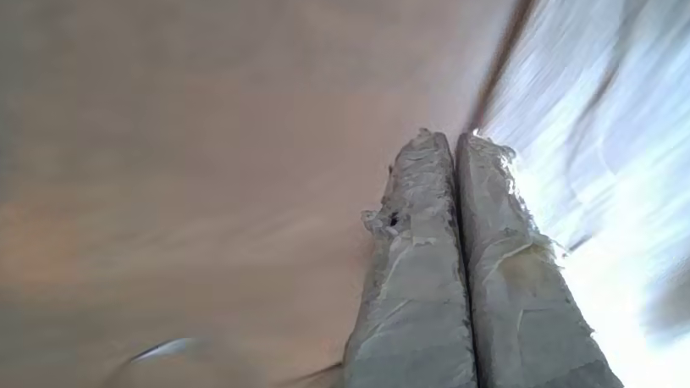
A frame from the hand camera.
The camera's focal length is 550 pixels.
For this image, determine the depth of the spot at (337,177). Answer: 67.6 centimetres.
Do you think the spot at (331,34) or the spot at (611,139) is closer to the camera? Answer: The spot at (331,34).
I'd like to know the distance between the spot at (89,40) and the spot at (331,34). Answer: 22.1 centimetres.
